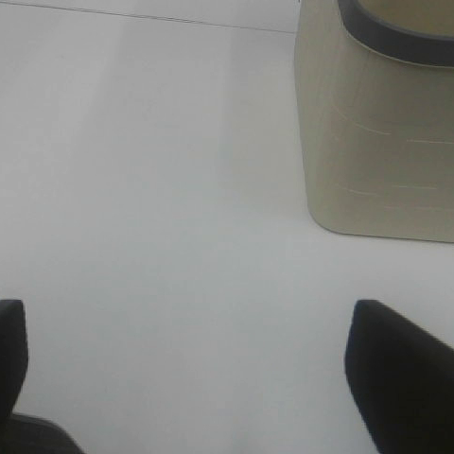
Query: Would the gripper still be short of the beige bin located at (395, 141) after advancing 98 mm in the direction it points? Reply YES or NO.
Result: YES
Query: Looking at the image, is the beige bin located at (395, 141) situated on the gripper's left or right?
Result: right
